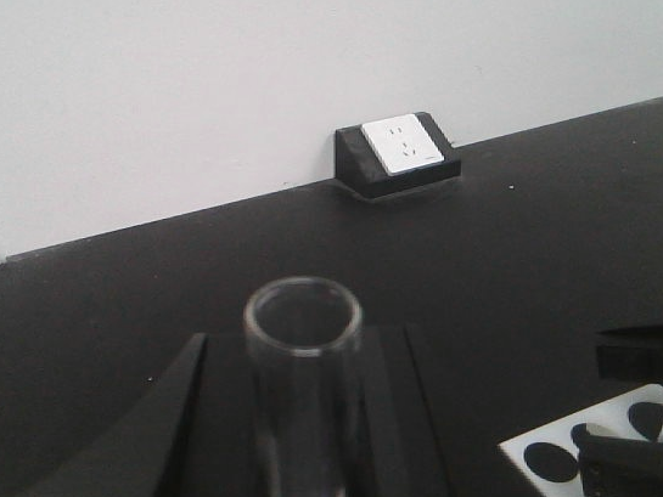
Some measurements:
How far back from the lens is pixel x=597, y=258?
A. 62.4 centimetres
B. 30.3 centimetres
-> A
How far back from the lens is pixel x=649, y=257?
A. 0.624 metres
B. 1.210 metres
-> A
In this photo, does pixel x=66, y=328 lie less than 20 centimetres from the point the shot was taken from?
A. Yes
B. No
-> B
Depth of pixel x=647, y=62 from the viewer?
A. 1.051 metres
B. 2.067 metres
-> A
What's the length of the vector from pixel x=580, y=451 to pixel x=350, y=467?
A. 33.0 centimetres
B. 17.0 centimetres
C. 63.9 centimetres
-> B
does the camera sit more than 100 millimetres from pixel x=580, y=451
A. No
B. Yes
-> B
